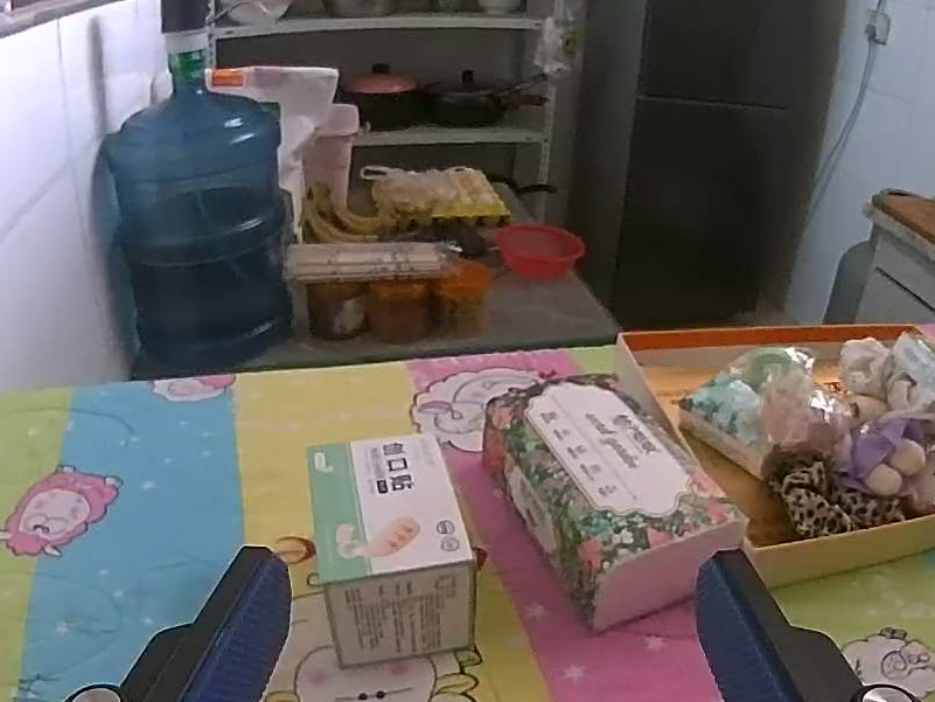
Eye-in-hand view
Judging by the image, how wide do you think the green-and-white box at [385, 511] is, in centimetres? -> I'd estimate 6.6 centimetres.
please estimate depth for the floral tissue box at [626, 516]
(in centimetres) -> Roughly 32.9 centimetres.
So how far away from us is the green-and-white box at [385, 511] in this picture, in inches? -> Roughly 12.3 inches.
